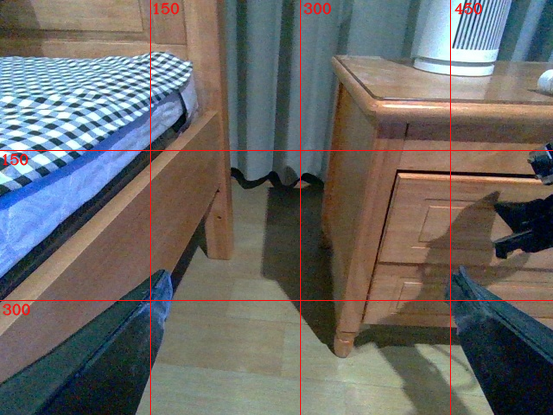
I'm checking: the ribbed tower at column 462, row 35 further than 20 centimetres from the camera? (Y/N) Y
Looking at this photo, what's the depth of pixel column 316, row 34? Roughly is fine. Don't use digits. ninety-five centimetres
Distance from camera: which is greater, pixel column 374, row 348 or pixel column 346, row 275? pixel column 374, row 348
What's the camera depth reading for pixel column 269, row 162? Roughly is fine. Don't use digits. one hundred seventeen centimetres
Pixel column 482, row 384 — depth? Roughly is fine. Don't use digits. nine centimetres
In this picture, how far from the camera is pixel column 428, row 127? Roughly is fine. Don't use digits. forty centimetres
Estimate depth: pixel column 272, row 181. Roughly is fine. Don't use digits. one hundred twenty-six centimetres
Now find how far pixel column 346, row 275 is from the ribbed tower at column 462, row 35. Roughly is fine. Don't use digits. forty-one centimetres
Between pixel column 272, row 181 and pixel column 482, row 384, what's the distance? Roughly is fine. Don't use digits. one hundred nineteen centimetres
